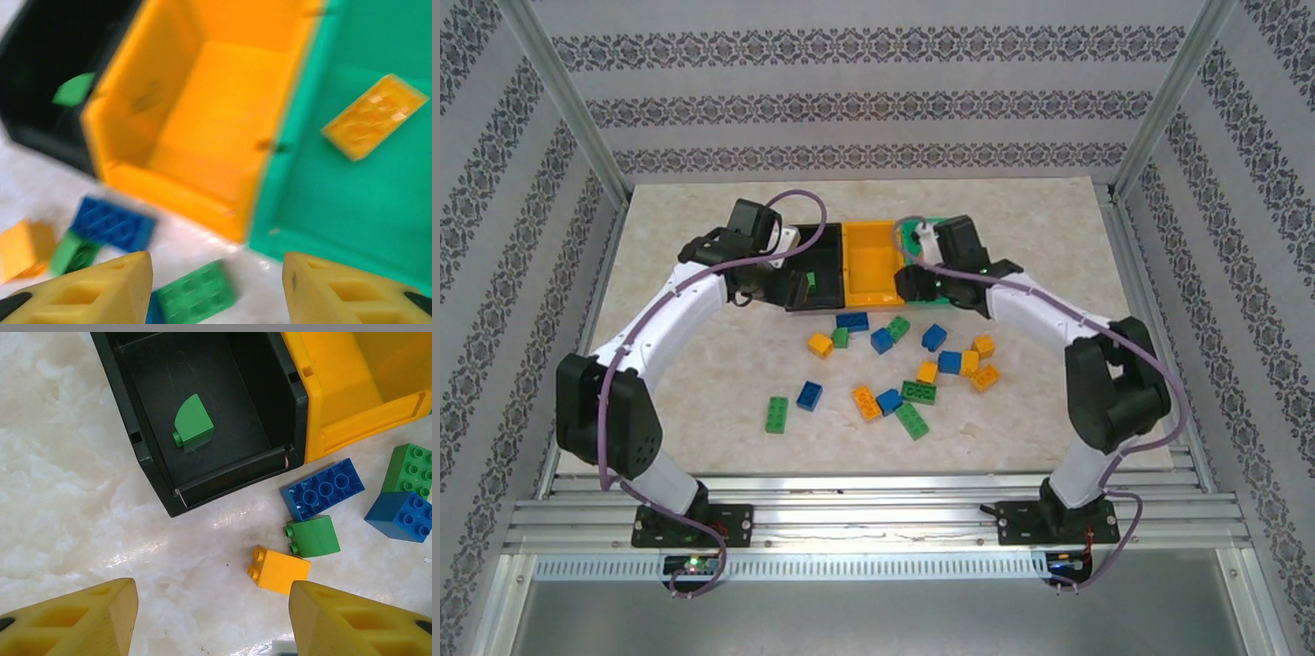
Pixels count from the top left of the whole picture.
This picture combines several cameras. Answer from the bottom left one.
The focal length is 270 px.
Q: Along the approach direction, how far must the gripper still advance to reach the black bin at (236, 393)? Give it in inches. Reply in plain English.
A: The remaining forward travel before the fingers are even with the black bin at (236, 393) is 7.9in.
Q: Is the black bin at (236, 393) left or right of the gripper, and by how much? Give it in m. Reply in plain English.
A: The left-right offset of the black bin at (236, 393) with respect to the end effector is 0.022m to the right.
